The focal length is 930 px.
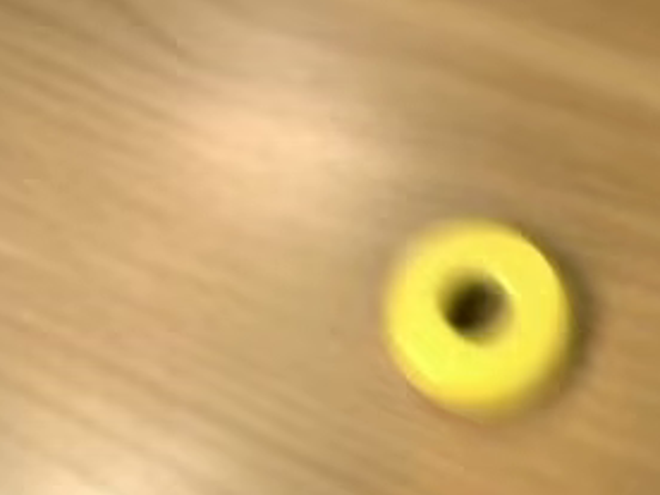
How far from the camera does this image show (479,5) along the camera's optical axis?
273 mm

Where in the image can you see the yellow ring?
[429, 350]

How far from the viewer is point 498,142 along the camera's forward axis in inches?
10.21

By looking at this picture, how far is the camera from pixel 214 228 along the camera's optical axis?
26.7 cm

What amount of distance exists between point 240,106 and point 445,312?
91 millimetres

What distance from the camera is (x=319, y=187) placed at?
0.870 feet

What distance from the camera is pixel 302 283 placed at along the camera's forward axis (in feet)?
0.84

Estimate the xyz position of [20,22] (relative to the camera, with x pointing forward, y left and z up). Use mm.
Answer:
(299, 92, 67)

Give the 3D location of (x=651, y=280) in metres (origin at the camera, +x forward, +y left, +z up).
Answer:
(0.240, -0.086, -0.009)

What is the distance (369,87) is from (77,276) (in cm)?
9.7

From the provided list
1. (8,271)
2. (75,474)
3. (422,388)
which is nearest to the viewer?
(422,388)

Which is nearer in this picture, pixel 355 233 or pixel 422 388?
pixel 422 388

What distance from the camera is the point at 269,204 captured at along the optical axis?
26.6 cm

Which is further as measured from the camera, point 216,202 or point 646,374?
point 216,202

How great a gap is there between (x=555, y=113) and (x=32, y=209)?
0.495ft

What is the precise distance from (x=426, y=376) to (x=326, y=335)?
0.120 feet

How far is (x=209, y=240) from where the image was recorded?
0.27 metres

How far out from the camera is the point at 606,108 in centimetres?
25.7
